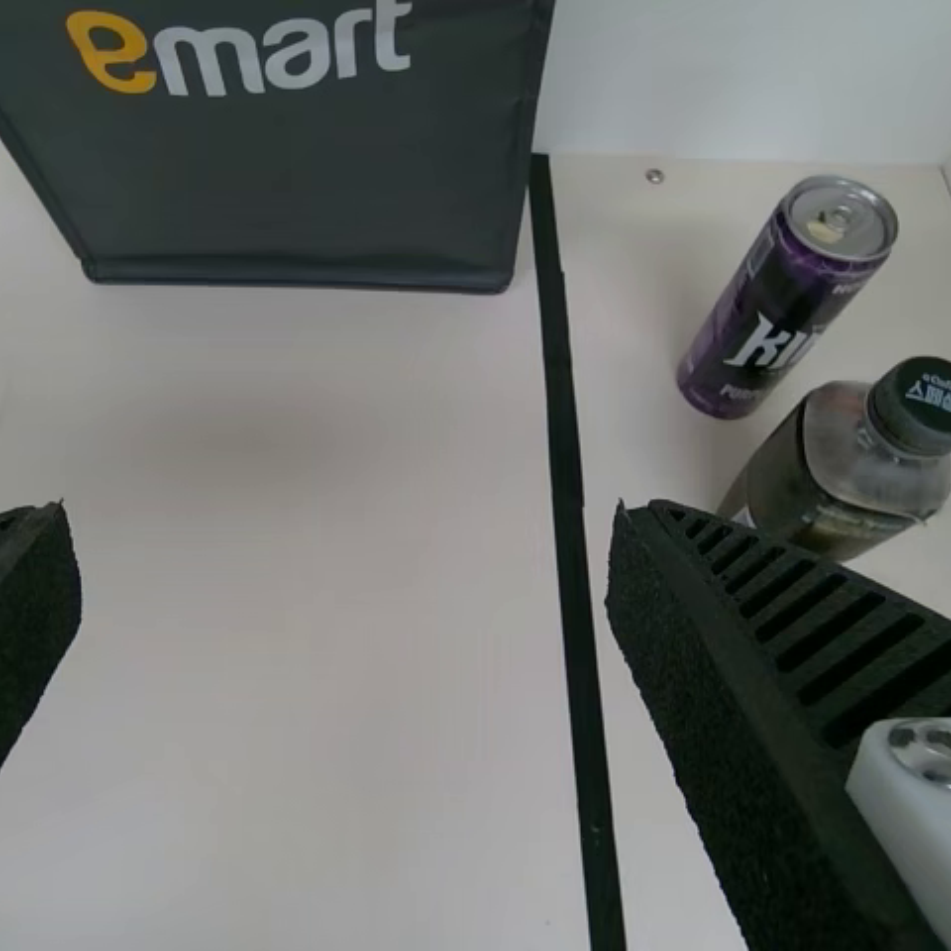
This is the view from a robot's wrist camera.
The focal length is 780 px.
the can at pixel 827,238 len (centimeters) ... 15.5
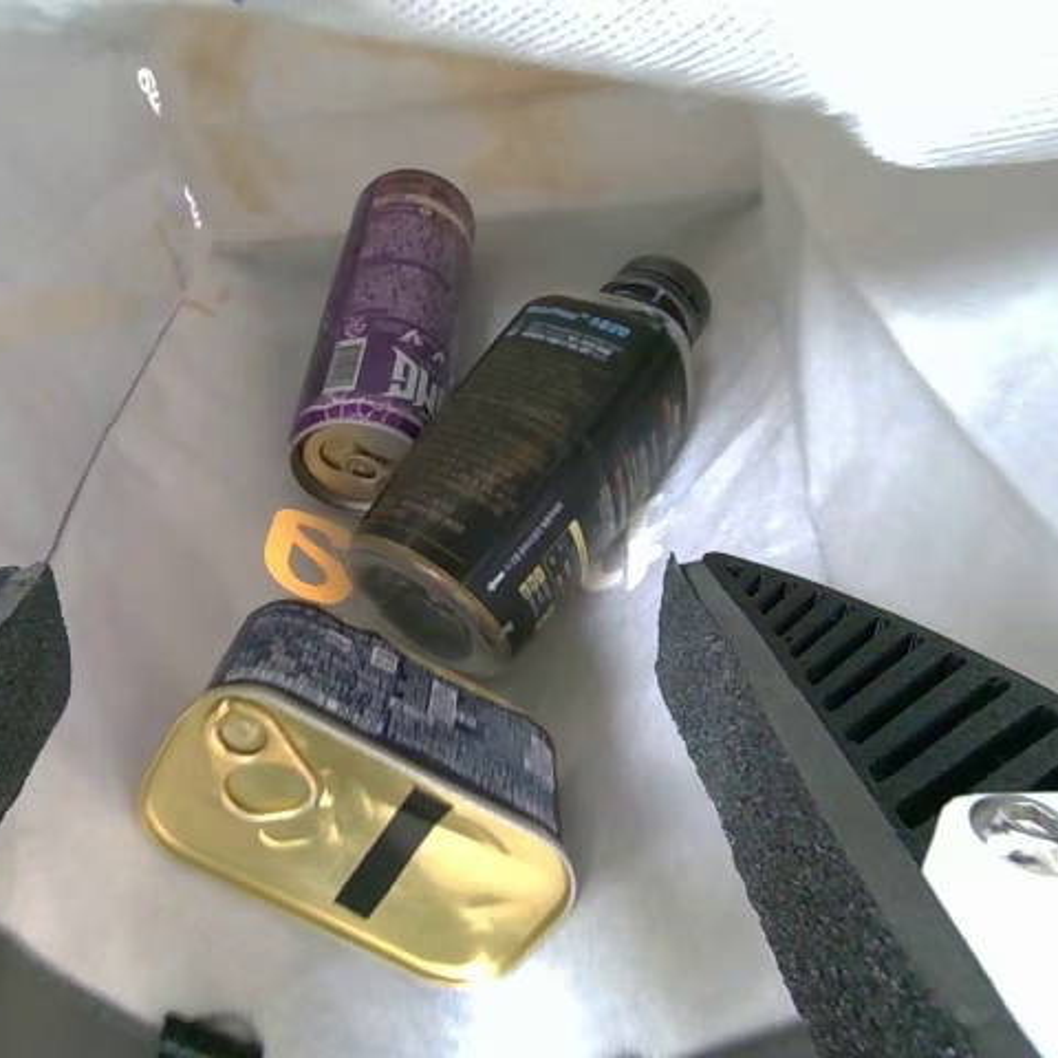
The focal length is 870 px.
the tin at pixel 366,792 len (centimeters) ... 9.6
